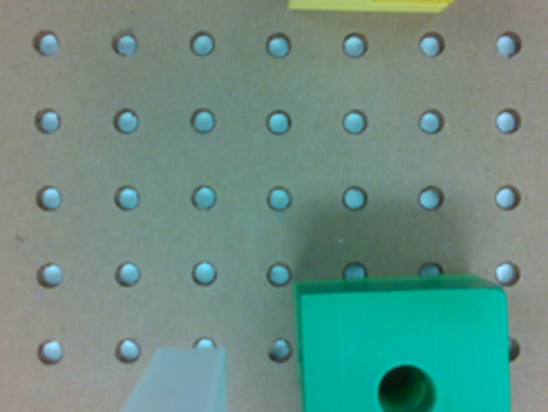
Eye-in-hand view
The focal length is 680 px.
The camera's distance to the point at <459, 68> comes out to 228 millimeters.
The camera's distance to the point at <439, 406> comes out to 202 millimeters.
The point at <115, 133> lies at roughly 224 millimeters from the camera.
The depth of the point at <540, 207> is 232 millimeters.
